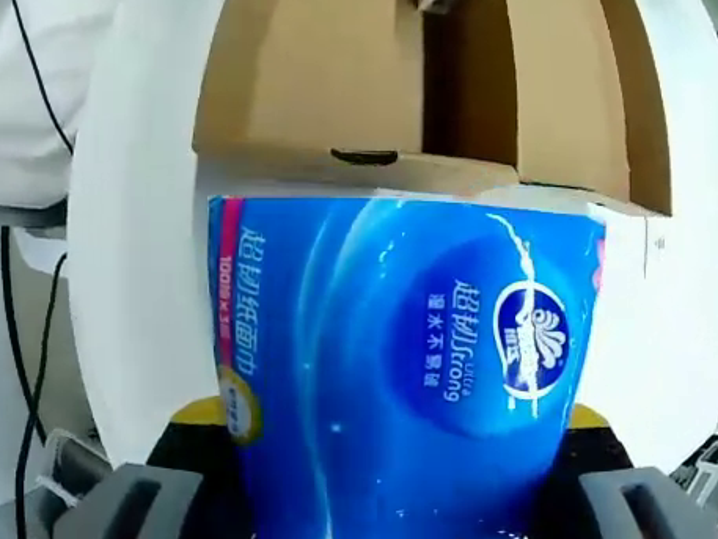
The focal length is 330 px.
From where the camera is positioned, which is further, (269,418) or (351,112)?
(351,112)

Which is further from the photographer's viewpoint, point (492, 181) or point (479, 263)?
point (492, 181)

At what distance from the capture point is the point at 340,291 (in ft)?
0.192

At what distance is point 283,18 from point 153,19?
125 millimetres

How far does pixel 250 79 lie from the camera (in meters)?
0.199

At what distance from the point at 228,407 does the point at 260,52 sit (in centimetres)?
23.5

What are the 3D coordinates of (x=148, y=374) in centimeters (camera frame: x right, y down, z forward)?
(-16.8, 8.6, 21.6)

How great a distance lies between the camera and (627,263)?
0.263 m

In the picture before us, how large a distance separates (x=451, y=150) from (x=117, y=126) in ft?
0.858

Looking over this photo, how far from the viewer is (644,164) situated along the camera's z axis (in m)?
0.183

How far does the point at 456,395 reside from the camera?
57 millimetres

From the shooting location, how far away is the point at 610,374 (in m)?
0.276

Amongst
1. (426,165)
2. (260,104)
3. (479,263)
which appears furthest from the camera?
(260,104)

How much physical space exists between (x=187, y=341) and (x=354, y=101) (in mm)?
212

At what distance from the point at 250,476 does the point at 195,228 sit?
7.39 inches

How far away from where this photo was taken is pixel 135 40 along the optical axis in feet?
0.599

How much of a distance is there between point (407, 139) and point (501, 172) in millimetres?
97

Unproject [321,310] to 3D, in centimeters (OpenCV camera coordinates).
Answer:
(-0.7, 0.7, 5.9)

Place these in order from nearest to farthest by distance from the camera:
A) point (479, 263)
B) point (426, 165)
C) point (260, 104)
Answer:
point (479, 263), point (426, 165), point (260, 104)

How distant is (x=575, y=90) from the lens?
158mm

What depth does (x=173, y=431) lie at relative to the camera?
7.3cm

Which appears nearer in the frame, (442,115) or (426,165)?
(426,165)

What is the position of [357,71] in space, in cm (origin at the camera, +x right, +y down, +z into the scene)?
(-0.3, -14.3, 20.9)
